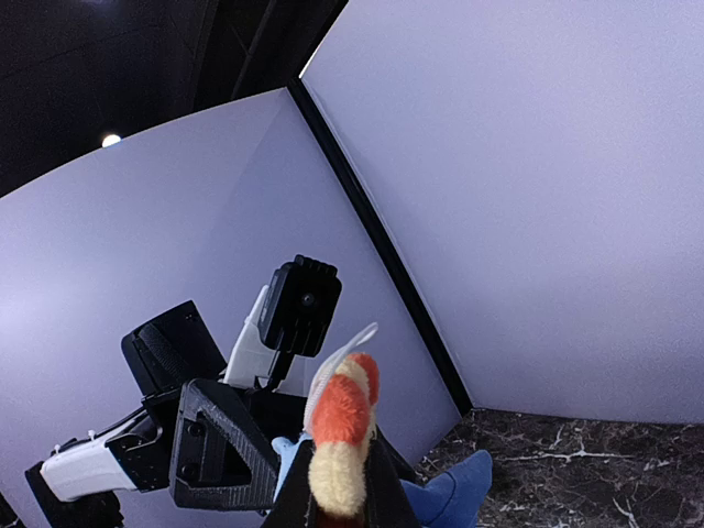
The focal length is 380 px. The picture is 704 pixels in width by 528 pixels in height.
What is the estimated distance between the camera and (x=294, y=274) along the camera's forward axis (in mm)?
204

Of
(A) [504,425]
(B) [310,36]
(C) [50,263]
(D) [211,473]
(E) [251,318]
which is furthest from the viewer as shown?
(B) [310,36]

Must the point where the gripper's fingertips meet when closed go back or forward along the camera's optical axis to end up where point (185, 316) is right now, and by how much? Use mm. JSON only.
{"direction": "forward", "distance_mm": 159}

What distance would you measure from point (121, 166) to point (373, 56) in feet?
1.807

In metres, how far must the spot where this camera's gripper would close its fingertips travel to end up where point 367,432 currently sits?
0.021

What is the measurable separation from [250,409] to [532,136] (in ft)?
1.725

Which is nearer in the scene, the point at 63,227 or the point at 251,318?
the point at 251,318

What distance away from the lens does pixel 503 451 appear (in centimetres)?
65.2

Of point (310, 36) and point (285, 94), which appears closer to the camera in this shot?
point (285, 94)

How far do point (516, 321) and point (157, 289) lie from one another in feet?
2.260

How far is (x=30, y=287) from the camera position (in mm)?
535

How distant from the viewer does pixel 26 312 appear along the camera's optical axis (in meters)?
0.524

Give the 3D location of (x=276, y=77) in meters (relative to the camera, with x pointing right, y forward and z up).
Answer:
(-0.548, 2.877, 1.576)

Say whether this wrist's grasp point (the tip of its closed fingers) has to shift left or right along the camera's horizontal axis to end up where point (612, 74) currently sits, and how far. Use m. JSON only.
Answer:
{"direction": "right", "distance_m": 0.344}

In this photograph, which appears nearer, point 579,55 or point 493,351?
point 579,55

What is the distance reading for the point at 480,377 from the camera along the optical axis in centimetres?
82.6

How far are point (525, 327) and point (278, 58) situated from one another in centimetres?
286.9

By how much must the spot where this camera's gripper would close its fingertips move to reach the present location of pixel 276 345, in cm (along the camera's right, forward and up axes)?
(-3.7, 11.2, 0.7)

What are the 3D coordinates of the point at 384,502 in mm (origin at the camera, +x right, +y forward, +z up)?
(8, 64, -47)

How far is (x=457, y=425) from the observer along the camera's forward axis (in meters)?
0.831

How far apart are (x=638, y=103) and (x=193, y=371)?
1.836 feet

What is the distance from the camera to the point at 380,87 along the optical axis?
2.278ft

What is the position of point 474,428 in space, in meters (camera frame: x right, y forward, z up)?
(0.310, 0.785, -0.381)

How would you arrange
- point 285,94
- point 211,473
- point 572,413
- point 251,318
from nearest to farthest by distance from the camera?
point 211,473
point 251,318
point 572,413
point 285,94

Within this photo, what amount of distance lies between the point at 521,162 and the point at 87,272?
0.779 metres

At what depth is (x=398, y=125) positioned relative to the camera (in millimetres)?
704

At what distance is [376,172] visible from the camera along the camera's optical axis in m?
0.819
